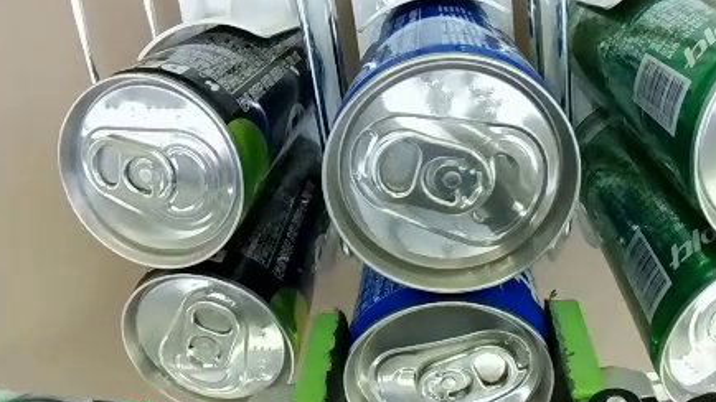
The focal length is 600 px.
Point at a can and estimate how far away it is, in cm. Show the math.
Location: (452, 165)
Endpoints: (340, 234), (536, 78)
Span in the image = sqrt((536 - 340)^2 + (234 - 78)^2) = 251 px
Physical span ≈ 5.0 cm
Distance from the camera = focal length * physical span / span in the image = 600 * 5.0 / 251 = 12.0 cm
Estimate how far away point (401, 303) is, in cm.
12.7
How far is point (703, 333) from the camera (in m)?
0.131
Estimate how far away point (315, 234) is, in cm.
21.5
